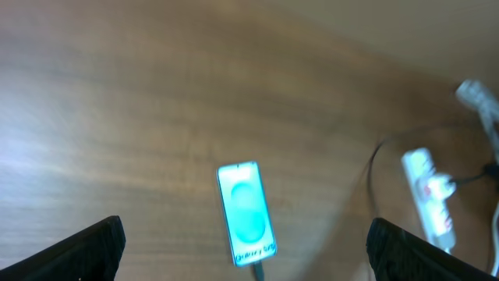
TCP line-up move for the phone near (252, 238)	Right: 0.00 meters, down: 0.23 meters.
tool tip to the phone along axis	0.21 meters.
